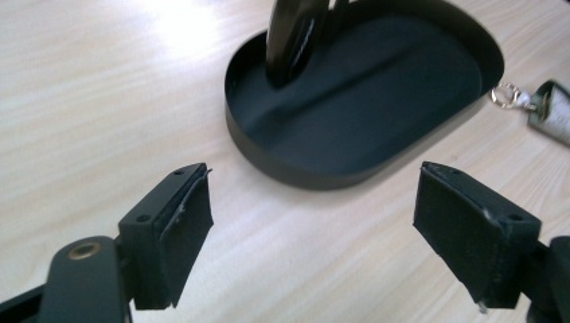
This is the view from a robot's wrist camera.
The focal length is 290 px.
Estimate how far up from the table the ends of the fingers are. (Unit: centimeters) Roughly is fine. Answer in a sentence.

The drop is 10 cm.

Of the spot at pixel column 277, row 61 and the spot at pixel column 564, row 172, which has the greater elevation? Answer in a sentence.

The spot at pixel column 277, row 61 is higher.

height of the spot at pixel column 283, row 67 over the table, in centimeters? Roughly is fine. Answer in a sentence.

It's 6 cm up.

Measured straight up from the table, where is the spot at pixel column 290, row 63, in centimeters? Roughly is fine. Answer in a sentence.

Its height is 6 cm.

